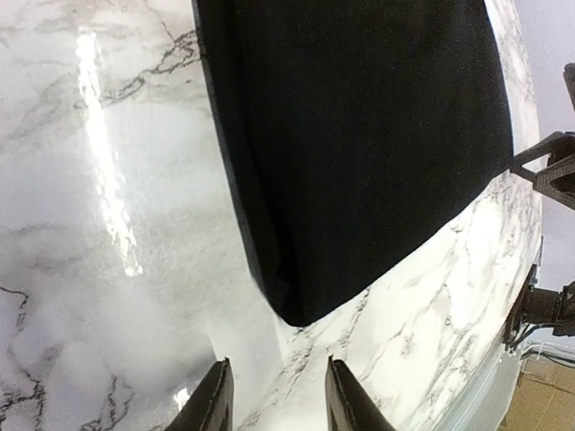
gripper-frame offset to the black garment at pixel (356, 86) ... Right: 0.031 metres; up: 0.081 metres; forward: 0.067 metres
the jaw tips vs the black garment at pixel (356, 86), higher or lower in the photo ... Lower
